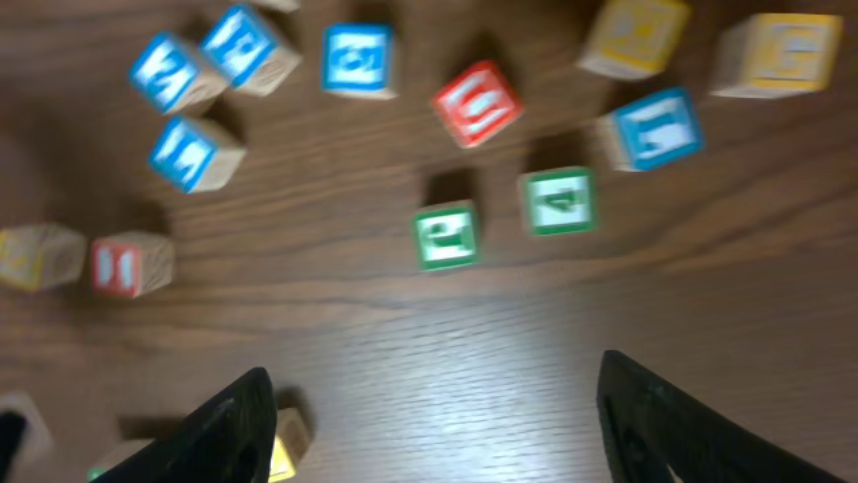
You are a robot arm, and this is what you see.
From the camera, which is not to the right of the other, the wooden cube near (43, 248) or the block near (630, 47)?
the wooden cube

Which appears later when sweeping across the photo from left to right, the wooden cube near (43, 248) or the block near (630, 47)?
the block

